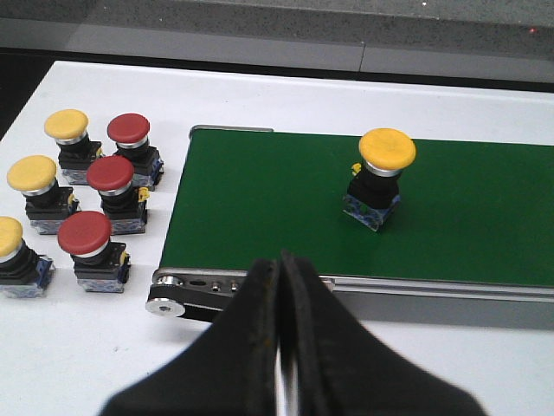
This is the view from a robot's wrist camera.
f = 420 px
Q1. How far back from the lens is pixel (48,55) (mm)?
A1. The depth is 587 millimeters.

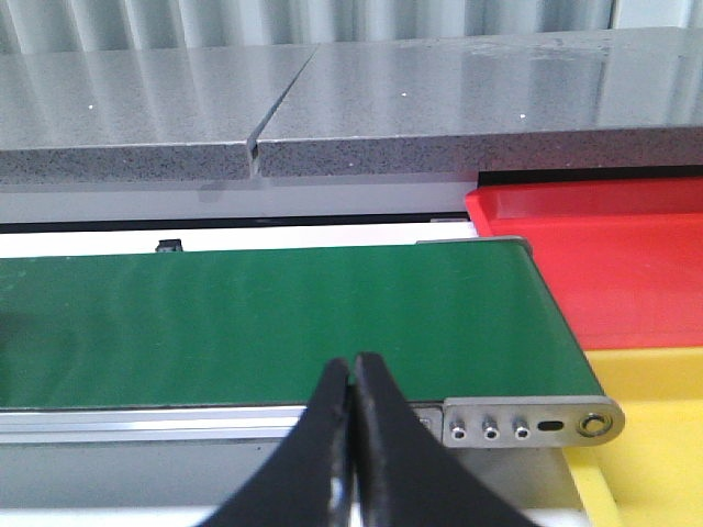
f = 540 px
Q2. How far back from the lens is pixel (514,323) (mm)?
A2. The depth is 297 millimeters.

